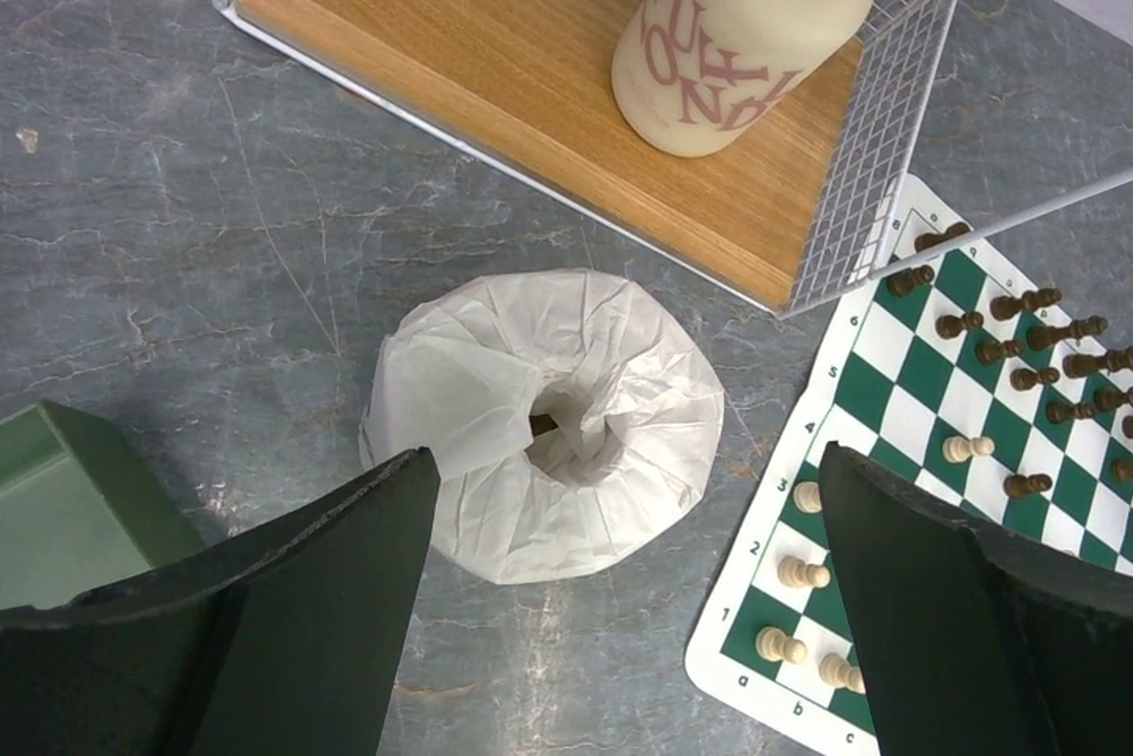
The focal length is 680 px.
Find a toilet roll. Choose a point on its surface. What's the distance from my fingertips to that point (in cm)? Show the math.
Where the fingertips would meet: pixel (627, 465), depth ≈ 14.9 cm
Toilet roll: pixel (479, 396), depth ≈ 20.1 cm
Forward = object depth − fingertip depth = 20.1 − 14.9 = 5.2 cm
Right of the fingertips ≈ -4.4 cm
Down from the fingertips ≈ -1.4 cm
Straight-line distance = √(forward² + right² + down²) = √(5.2² + (-4.4)² + (-1.4)²) = 7.0 cm
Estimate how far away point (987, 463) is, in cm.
42.6
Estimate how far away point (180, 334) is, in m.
0.267
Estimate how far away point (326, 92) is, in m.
0.302
